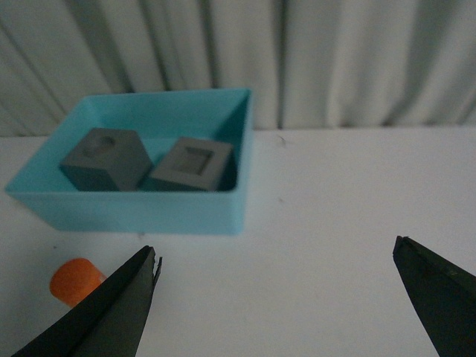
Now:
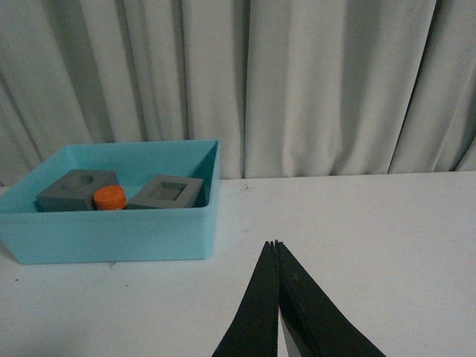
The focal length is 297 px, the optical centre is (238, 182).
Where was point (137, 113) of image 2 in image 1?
[156, 57]
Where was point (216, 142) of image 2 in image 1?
[248, 92]
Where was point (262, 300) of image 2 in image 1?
on the gripper
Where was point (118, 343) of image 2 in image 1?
[151, 325]
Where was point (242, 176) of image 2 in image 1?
[278, 126]
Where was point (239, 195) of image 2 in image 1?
[274, 153]
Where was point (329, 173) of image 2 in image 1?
[383, 123]
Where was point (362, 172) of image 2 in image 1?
[425, 122]
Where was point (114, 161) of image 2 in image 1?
[136, 112]
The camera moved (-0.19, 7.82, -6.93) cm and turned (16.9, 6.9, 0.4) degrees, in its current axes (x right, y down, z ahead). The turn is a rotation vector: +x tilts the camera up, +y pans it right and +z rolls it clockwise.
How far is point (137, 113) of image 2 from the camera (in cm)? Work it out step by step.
In image 1: (156, 57)
Lens distortion: small
Corrected for the turn = (156, 57) rotated by (-16.9, -6.9, -0.4) degrees = (123, 149)
Shift in y = 149 − 113 = 36 px
Pixels from centre = 149 − 182 = -33 px
Depth = (focal length × move down − pixels from centre × move ahead) / shift = (297 × 7.82 − (-33) × (-6.93)) / 36 = (2322.54 − 228.69) / 36 = 2093.85 / 36 = 58.2 cm
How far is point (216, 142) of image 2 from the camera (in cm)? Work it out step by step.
In image 1: (248, 92)
Lens distortion: small
Corrected for the turn = (248, 92) rotated by (-16.9, -6.9, -0.4) degrees = (212, 182)
Shift in y = 182 − 142 = 40 px
Pixels from centre = 182 − 182 = 0 px
Depth = (focal length × move down − pixels from centre × move ahead) / shift = (297 × 7.82 − 0 × (-6.93)) / 40 = (2322.54 − 0) / 40 = 2322.54 / 40 = 58.1 cm
